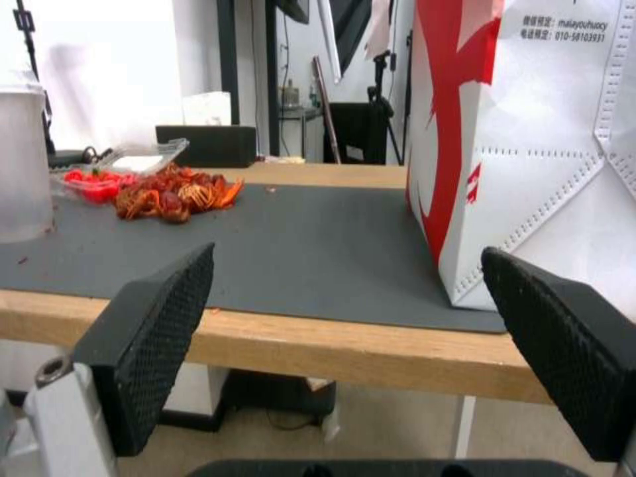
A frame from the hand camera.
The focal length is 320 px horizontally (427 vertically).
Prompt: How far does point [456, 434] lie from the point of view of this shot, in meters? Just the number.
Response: 0.942

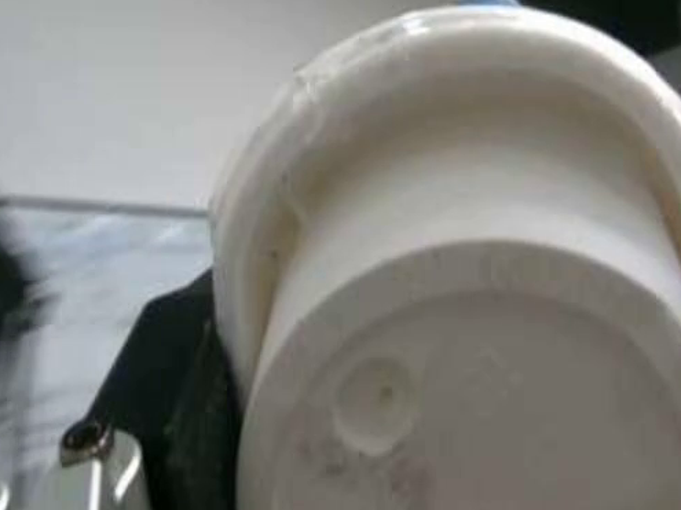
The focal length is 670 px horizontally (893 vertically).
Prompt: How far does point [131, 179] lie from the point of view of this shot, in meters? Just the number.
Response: 2.652

